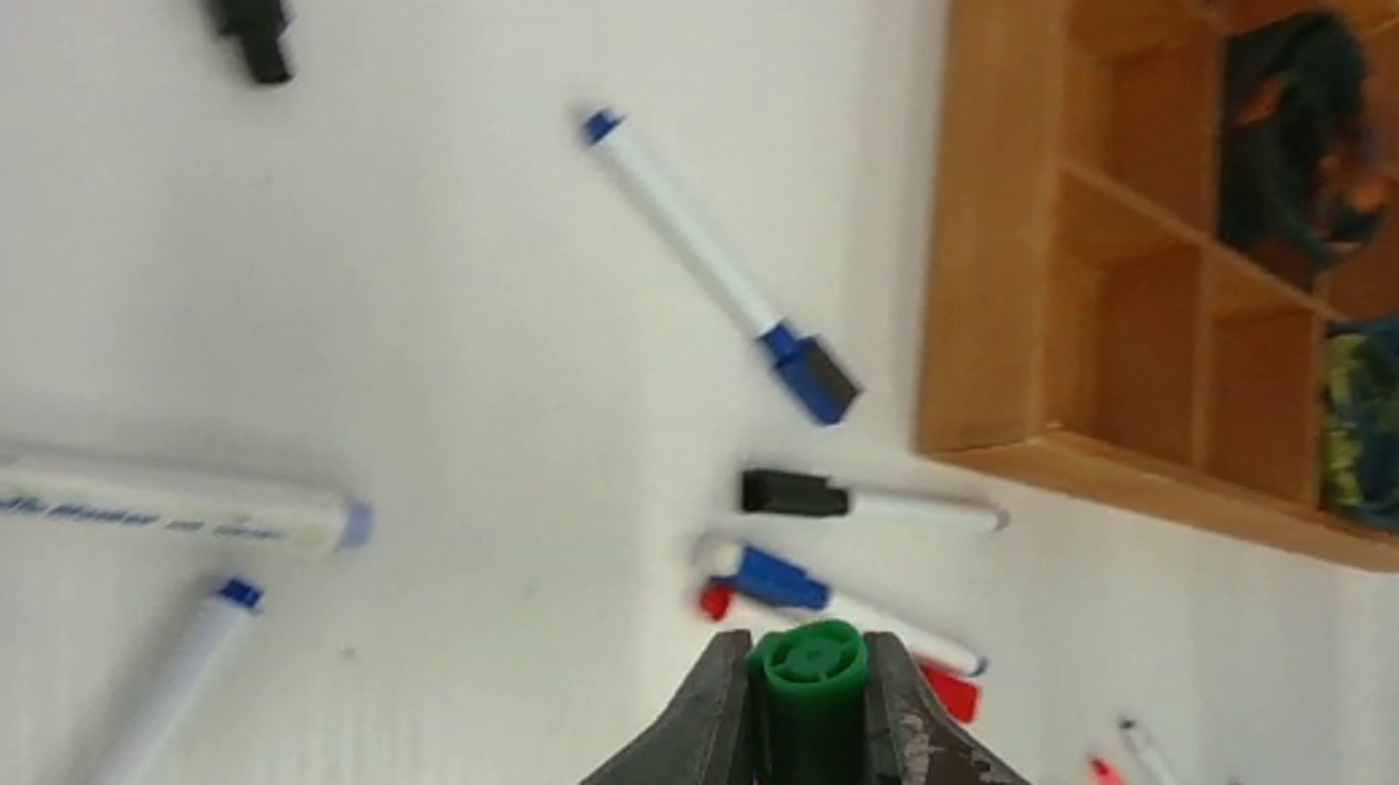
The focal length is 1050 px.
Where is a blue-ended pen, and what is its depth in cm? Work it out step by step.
Location: (811, 372)
Edge pixels: (589, 115), (845, 413)
Size in the image = sqrt((845 - 589)^2 + (413 - 115)^2) = 393 px
Physical size ≈ 10.3 cm
Depth = focal length * physical size / size in the image = 1050 * 10.3 / 393 = 27.5 cm
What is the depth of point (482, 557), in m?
0.242
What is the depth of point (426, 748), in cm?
23.2
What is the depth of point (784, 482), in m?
0.285
